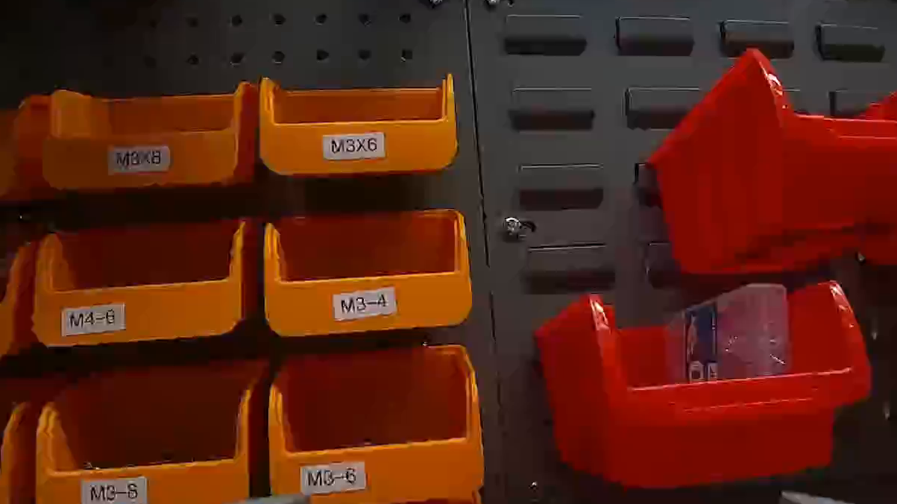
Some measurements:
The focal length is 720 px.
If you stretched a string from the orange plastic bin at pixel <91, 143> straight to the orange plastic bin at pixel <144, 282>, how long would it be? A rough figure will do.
0.07m
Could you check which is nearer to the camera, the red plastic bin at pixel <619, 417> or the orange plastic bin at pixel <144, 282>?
the red plastic bin
